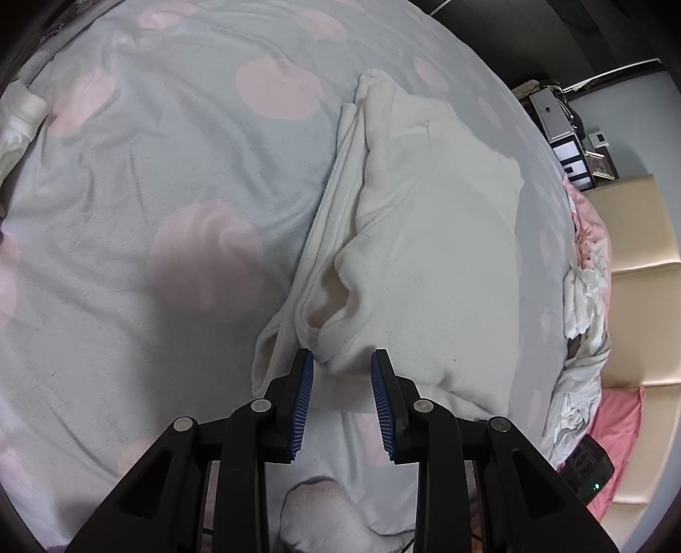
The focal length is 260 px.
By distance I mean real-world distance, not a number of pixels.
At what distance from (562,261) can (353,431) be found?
611 mm

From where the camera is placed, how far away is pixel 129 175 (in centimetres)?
10.2

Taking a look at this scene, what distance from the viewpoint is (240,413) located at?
69mm

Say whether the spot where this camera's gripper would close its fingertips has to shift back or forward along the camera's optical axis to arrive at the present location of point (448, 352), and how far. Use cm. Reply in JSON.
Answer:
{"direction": "forward", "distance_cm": 2.1}

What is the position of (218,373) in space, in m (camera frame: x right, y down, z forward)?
(-0.065, 0.045, 0.123)

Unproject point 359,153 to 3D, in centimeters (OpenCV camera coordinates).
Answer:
(1.1, -8.7, 15.4)

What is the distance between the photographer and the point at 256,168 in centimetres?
13.9

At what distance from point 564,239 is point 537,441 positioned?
1.631 feet

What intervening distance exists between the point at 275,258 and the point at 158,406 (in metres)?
0.107

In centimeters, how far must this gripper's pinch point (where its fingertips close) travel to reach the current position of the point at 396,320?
3.5

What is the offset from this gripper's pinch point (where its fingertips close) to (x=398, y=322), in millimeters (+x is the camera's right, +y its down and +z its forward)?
(31, -16, 8)

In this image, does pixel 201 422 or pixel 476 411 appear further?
pixel 476 411

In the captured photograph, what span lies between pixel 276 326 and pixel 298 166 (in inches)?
3.92

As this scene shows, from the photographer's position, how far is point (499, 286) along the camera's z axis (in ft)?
0.638

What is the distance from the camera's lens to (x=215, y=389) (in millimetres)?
121

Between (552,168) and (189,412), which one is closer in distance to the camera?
(189,412)

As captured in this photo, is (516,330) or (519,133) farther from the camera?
(519,133)

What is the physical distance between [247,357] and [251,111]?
15.6 centimetres

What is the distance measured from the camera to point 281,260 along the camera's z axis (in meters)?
0.144

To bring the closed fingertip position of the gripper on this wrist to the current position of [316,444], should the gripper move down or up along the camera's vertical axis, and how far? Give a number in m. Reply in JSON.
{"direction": "down", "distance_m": 0.066}

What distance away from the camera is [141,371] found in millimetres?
102

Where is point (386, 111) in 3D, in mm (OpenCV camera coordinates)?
(33, -132, 162)

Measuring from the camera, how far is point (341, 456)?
154mm

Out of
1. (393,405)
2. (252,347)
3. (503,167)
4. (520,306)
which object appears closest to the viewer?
(393,405)

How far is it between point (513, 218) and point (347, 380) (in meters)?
0.249

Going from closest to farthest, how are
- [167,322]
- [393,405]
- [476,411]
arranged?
[393,405] → [167,322] → [476,411]

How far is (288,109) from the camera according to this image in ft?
0.499
